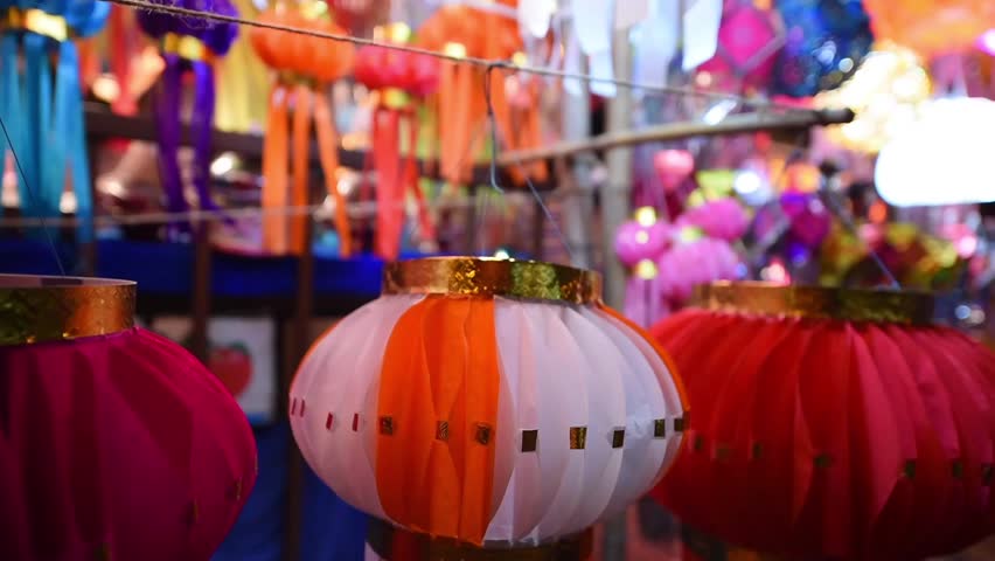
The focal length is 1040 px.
Prompt: How far from the camera would you say the pink paper lantern near (x=695, y=267) is? A rough figure will do. Spell it out.
Response: One hundred seventy-four centimetres.

Prompt: Need to know if the blurred lantern in background near (x=390, y=126) is further from the camera than the white and orange paper lantern near (x=486, y=404). Answer yes or no.
Response: Yes.

Prompt: Give me the range from the camera to the surface at (x=251, y=288). A rough figure will do. Spell it out.
Response: One hundred seventy-three centimetres.

Prompt: Which one is farther, camera-wise: the surface at (x=238, y=279) or the surface at (x=104, y=436)?
Response: The surface at (x=238, y=279).

Prompt: distance camera the surface at (x=89, y=332)
A rough figure will do. Spell it out.
Response: Seventy-seven centimetres.

Prompt: How far is the blurred lantern in background near (x=390, y=126) away from the white and orange paper lantern near (x=486, y=404)? A rough figure will do. Spell it out.
Response: Eighty-two centimetres.

